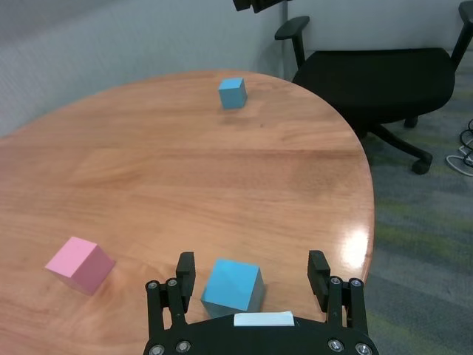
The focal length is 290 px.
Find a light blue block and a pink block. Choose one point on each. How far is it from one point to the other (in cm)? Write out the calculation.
Light blue block: pixel (232, 90), depth ≈ 38.4 cm
Pink block: pixel (81, 264), depth ≈ 21.6 cm
Gap across the image ≈ 21.4 cm
Depth gap = 38.4 - 21.6 = 16.8 cm
Total distance = √(gap across the image² + depth gap²) = √(21.4² + 16.8²) = 27.2 cm
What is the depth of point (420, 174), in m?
1.210
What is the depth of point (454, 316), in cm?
81.5
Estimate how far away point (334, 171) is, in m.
0.274
